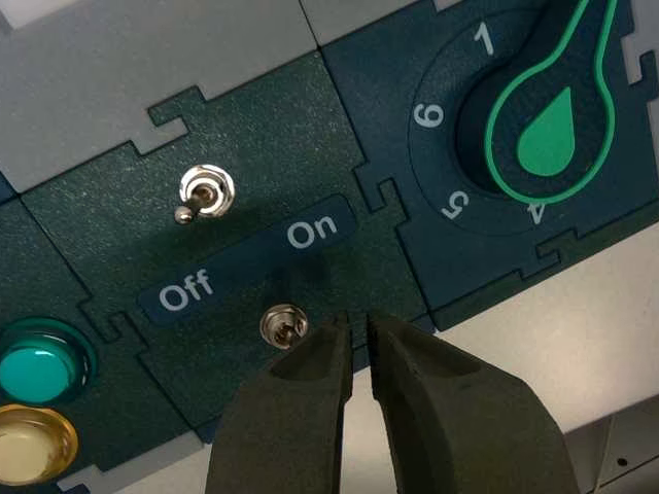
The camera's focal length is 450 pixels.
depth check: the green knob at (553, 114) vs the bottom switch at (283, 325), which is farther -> The bottom switch.
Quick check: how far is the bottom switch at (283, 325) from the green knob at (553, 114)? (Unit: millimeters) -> 107 mm.
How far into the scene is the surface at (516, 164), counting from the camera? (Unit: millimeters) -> 131 mm.
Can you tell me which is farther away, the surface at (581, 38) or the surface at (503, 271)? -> The surface at (503, 271).
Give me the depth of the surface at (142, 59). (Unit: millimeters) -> 123 mm.
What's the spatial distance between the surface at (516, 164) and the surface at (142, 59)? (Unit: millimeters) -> 111 mm.
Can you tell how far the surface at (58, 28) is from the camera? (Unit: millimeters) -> 118 mm.
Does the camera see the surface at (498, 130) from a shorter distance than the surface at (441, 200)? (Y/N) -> Y.
